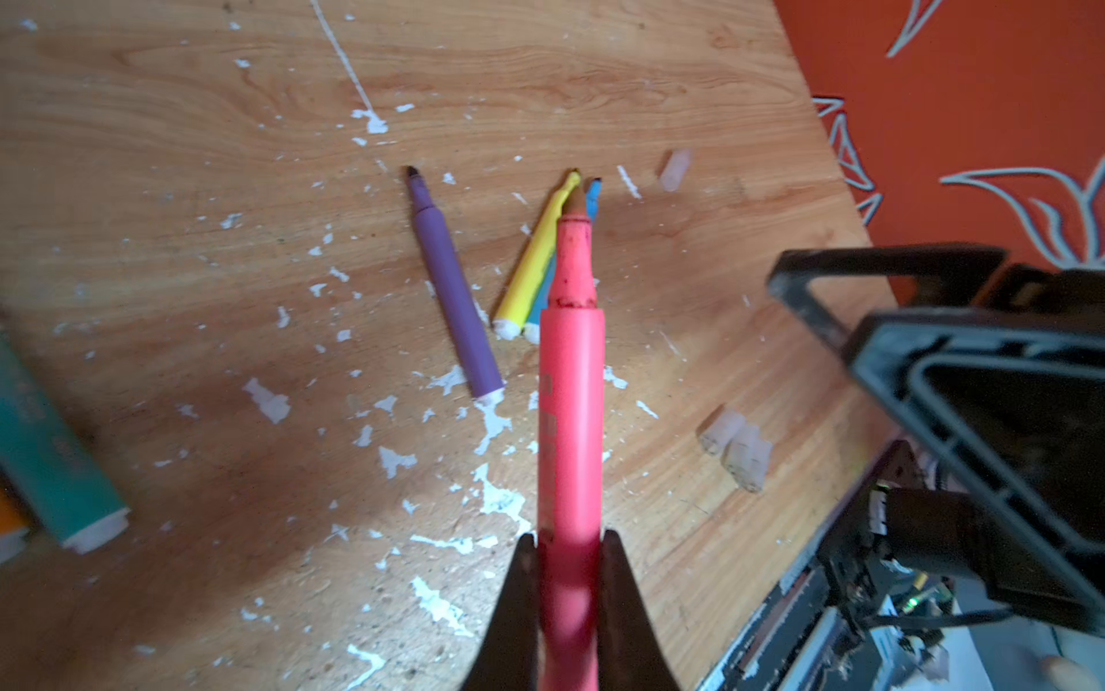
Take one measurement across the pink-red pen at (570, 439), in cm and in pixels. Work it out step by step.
Real span ≈ 1.3 cm
Edge pixels: (538, 438), (601, 440)
Apparent span = sqrt((601 - 538)^2 + (440 - 438)^2) = 63 px
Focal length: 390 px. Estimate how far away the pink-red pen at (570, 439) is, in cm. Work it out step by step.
Distance = focal length * real span / apparent span = 390 * 1.3 / 63 = 8.0 cm
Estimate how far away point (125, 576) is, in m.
0.131
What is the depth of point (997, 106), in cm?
43.6
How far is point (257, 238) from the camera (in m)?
0.170
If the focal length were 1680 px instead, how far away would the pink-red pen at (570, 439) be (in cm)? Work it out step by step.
Distance = focal length * real span / apparent span = 1680 * 1.3 / 63 = 34.7 cm
